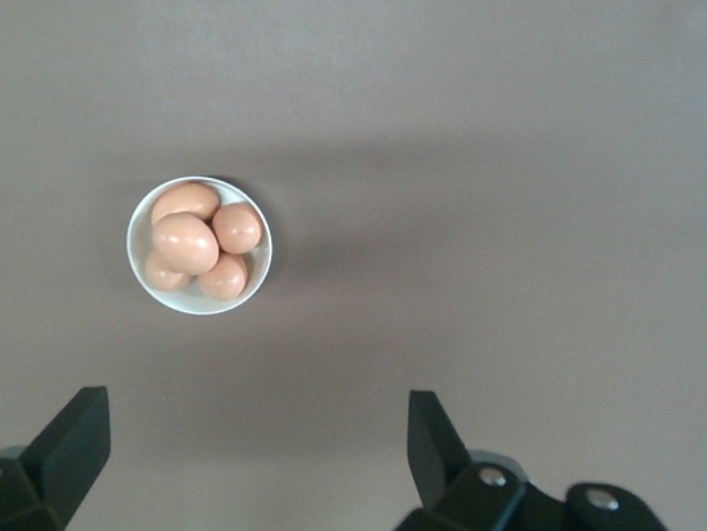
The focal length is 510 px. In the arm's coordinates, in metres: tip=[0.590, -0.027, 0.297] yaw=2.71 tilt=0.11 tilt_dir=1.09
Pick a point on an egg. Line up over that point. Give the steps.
Egg: at (182, 237)
Spot straight below the gripper: (284, 209)
Error right in the image ≈ -0.078 m
Error up in the image ≈ -0.008 m
Image right, in the arm's axes = (cos(yaw), sin(yaw)) = (cos(2.71), sin(2.71)) = (-0.908, 0.418)
Image up, in the arm's axes = (-sin(yaw), cos(yaw)) = (-0.418, -0.908)
Move = error right × image right + error up × image up = -0.078 × (-0.908, 0.418) + (-0.008) × (-0.418, -0.908) = (0.074, -0.025) m
New position = tip + move = (0.590, -0.027) + (0.074, -0.025) = (0.664, -0.052) m
Distance to move = √(0.074² + (-0.025)²) = 0.078 m
Lined up to begin with (within 0.02 m)? 0.078 ≥ 0.02, so no
